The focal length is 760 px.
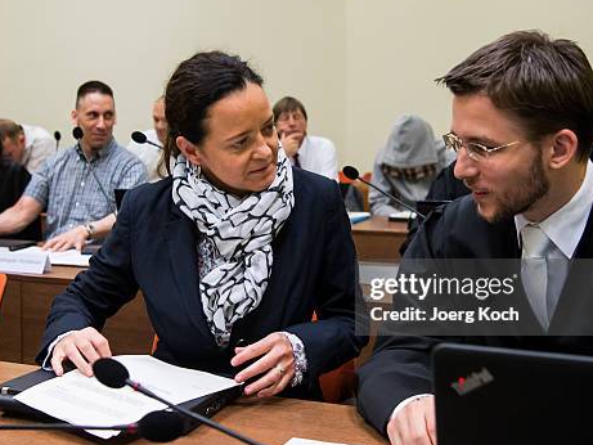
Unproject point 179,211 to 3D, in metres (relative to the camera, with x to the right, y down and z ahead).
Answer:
(-0.25, -0.02, 1.64)

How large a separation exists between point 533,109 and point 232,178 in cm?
66

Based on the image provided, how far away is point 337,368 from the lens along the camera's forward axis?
63.2 inches

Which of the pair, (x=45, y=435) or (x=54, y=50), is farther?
(x=54, y=50)

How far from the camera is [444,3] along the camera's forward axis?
19.6 ft

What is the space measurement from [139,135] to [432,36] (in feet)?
12.7

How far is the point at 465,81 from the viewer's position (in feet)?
4.01

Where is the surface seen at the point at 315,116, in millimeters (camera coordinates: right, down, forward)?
(163, -899, 6410)

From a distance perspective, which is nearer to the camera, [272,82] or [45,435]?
[45,435]

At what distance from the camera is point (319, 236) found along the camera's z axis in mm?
1634

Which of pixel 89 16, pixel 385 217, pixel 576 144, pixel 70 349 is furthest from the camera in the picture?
pixel 89 16

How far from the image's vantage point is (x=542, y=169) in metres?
1.21

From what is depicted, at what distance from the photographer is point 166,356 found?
1629 millimetres

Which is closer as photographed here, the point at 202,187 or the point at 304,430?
the point at 304,430

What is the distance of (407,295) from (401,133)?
10.9ft

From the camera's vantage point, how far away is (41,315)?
271 cm

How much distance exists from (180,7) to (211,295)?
487 centimetres

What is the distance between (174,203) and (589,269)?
2.84 ft

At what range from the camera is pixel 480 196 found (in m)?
1.26

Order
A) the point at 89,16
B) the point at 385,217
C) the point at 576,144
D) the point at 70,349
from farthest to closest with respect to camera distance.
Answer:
1. the point at 89,16
2. the point at 385,217
3. the point at 70,349
4. the point at 576,144

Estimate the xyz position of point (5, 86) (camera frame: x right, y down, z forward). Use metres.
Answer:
(-2.44, -1.14, 6.30)

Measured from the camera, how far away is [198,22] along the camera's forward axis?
19.8 ft

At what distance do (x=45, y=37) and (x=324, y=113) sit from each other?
2374 millimetres
